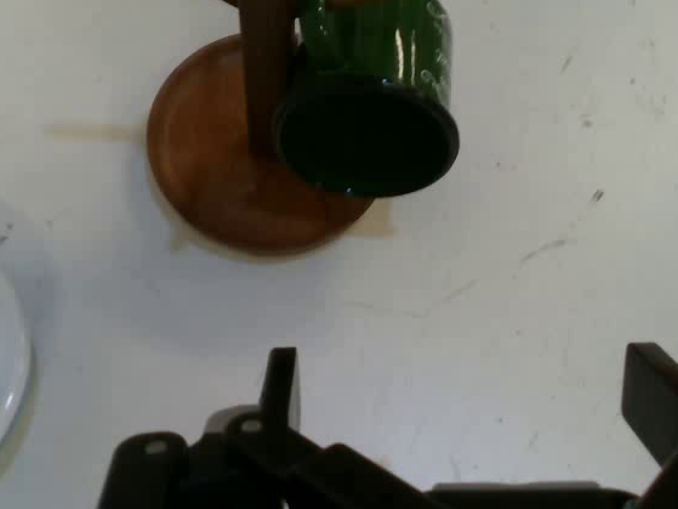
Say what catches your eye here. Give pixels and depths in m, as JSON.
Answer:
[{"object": "mug", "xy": [369, 94], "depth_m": 0.325}, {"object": "trunk", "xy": [263, 52], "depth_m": 0.347}]

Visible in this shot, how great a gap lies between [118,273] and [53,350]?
5.4 cm

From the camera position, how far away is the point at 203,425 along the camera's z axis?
1.296 feet

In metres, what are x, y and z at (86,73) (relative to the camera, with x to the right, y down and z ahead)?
(-0.163, -0.117, 0.472)

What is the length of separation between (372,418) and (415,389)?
0.03m

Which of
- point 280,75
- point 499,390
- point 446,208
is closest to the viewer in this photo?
point 280,75

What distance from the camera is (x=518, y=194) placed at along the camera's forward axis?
1.499 ft

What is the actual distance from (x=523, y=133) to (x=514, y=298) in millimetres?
112

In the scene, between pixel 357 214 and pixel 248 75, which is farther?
pixel 357 214

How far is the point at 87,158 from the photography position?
0.45 metres

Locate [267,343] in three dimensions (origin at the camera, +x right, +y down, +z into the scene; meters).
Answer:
(-0.040, 0.050, 0.413)

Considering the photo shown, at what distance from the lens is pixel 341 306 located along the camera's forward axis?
0.42 meters

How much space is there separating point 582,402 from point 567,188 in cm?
13.2

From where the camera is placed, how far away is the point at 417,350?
41.8 centimetres

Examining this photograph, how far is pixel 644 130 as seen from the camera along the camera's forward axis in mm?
478

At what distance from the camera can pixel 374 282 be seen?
43.1cm

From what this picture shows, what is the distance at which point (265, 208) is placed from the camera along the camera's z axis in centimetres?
43.9
